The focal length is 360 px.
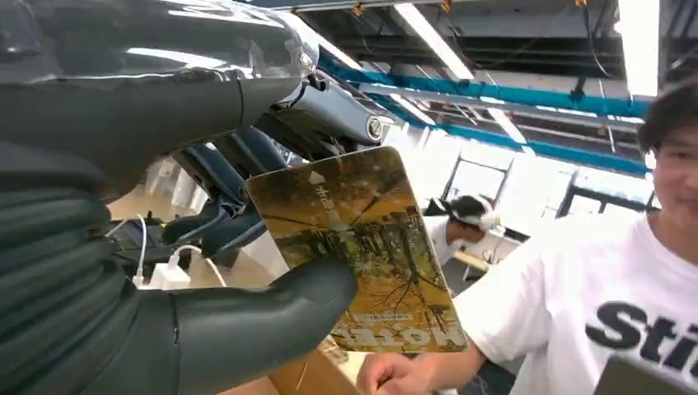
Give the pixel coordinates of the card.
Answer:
(360,250)

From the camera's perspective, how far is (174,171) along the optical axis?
122.4 cm
